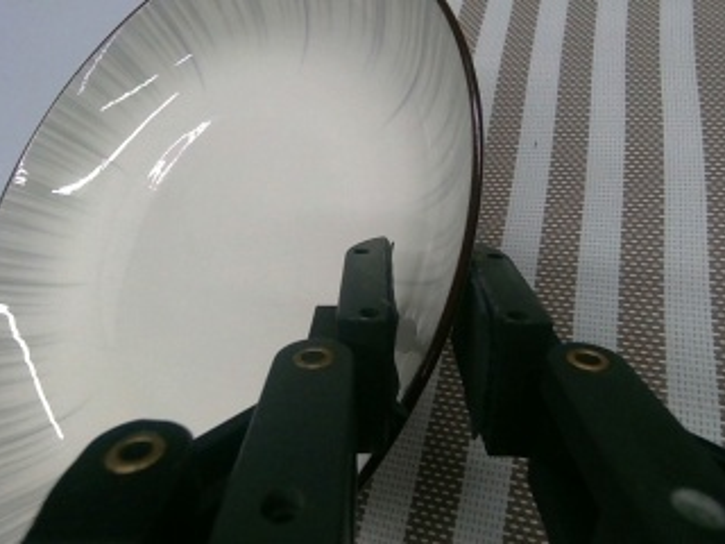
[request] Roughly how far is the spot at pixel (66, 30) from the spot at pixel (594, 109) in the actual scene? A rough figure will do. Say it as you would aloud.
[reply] thirty-two centimetres
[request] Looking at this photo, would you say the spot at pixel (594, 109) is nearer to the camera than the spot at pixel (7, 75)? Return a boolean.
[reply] true
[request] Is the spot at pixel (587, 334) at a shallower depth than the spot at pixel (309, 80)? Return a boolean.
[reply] true
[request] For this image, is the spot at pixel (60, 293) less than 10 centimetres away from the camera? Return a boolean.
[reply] false
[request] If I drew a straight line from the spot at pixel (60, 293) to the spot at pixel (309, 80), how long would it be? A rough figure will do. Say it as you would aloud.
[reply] eleven centimetres
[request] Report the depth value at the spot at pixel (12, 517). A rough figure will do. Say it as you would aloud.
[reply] twelve centimetres
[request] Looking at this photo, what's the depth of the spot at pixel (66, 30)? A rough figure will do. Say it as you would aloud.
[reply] thirty-two centimetres
